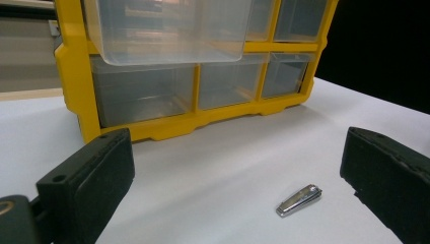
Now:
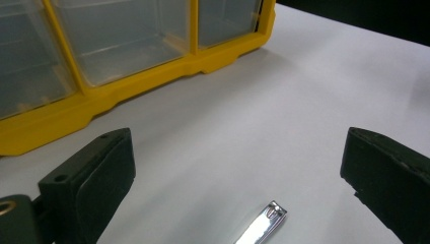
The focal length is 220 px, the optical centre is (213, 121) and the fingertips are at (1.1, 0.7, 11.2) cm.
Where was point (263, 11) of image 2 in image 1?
[305, 80]
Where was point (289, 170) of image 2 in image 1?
[323, 174]
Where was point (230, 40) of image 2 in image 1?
[280, 95]
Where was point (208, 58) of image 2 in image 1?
[265, 105]
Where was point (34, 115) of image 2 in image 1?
[166, 120]
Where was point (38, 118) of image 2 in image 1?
[169, 121]
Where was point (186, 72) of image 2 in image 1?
[250, 112]
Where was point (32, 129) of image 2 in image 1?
[165, 127]
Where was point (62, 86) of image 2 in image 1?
[180, 107]
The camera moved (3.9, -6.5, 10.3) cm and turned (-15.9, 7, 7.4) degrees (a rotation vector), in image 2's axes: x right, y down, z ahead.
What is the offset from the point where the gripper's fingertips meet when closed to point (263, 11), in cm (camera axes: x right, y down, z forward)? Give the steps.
Match in image 1: (305, 80)
Lens distortion: small
Corrected for the turn = (305, 80) rotated by (15.9, -7, -7.4) degrees = (272, 4)
Shift in x = 272 - 263 = 9 px, too small to triangulate
Estimated depth: about 29.5 cm
Right of the camera = (x - centre x) * depth / focal length = (263 - 213) * 29.5 / 220 = 6.7 cm
Down from the camera = (y - centre y) * depth / focal length = (11 - 121) * 29.5 / 220 = -14.8 cm
From the fingertips = (right, down, depth) - fingertips = (6.7, -14.8, 29.5) - (1.1, 0.7, 11.2) = (5.6, -15.5, 18.3) cm
Between the fingers? no
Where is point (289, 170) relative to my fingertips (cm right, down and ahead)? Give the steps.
Match in image 1: (323, 174)
Lens distortion: small
Corrected for the turn = (323, 174) rotated by (15.9, -7, -7.4) degrees = (291, 99)
Shift in y = 99 - 170 = -71 px
Pixels from centre = 99 - 121 = -22 px
Depth = (focal length * move down - pixels from centre * move ahead) / shift = (220 * (-6.5) - (-22) * 10.3) / (-71) = (-1430 - (-226.6)) / (-71) = -1203.4 / (-71) = 16.9 cm
Right of the camera = (x - centre x) * depth / focal length = (289 - 213) * 16.9 / 220 = 5.8 cm
Down from the camera = (y - centre y) * depth / focal length = (170 - 121) * 16.9 / 220 = 3.8 cm
From the fingertips = (right, down, depth) - fingertips = (5.8, 3.8, 16.9) - (1.1, 0.7, 11.2) = (4.7, 3.1, 5.7) cm
Between the fingers? no
